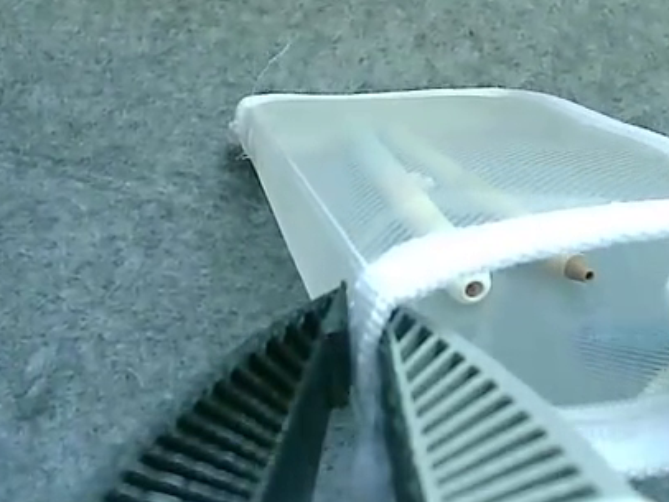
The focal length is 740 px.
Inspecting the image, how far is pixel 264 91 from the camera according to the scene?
13.19 inches

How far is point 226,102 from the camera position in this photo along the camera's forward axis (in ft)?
1.095

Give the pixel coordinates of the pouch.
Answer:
(506,162)

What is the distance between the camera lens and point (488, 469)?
3.64 inches

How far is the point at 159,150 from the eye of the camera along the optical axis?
1.078 ft

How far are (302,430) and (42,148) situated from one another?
26.3cm

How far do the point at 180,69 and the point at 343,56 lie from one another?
0.244ft

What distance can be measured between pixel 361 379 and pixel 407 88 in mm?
233

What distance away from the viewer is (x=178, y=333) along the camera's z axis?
31.0cm

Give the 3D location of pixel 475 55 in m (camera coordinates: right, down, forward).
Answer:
(0.066, -0.092, 0.340)

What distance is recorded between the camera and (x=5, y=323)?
1.021 ft

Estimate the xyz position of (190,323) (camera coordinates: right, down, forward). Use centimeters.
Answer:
(-5.9, 2.9, 31.1)

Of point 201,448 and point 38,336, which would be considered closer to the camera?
point 201,448

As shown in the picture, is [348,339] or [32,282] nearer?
[348,339]

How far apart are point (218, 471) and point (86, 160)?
26.0 centimetres

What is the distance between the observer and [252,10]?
0.345 metres

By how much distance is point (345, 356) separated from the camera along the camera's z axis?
127 mm

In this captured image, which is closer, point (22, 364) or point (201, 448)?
point (201, 448)
